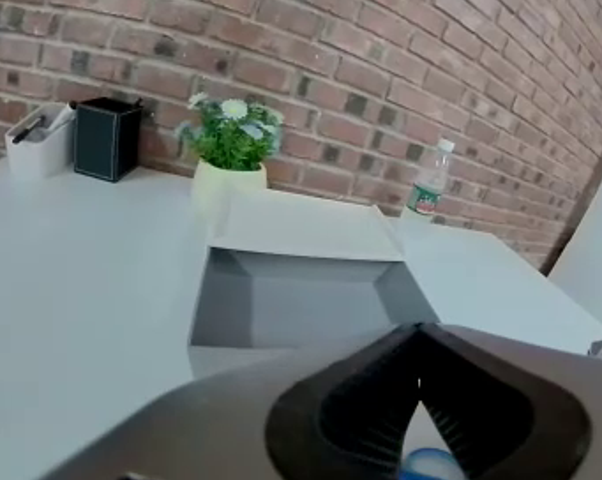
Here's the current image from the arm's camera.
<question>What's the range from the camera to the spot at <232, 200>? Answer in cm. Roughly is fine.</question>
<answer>36 centimeters.</answer>
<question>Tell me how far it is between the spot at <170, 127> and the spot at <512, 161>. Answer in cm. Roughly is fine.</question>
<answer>89 centimeters.</answer>
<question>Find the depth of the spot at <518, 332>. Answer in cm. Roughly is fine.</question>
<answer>33 centimeters.</answer>
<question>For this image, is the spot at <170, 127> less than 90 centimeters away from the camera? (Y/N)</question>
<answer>Y.</answer>
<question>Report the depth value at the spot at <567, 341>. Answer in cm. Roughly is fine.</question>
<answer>31 centimeters.</answer>
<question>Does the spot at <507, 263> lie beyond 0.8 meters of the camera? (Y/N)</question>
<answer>N.</answer>
